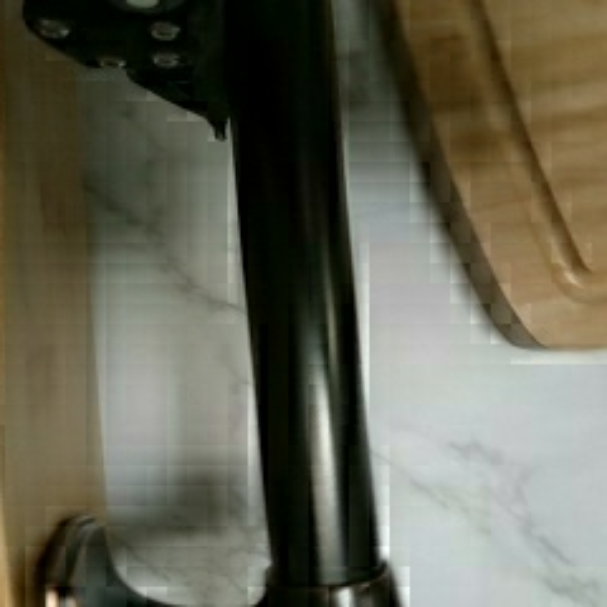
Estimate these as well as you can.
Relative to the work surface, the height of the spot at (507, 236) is 2 cm.
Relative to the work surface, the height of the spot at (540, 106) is 2 cm.
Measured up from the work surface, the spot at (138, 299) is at 0 cm.
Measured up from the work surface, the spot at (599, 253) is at 2 cm.
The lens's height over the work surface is 24 cm.
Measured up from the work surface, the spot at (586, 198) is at 2 cm.
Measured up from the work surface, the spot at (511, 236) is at 2 cm.
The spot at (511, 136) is 2 cm above the work surface.
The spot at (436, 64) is 2 cm above the work surface.
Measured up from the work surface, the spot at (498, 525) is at 0 cm.
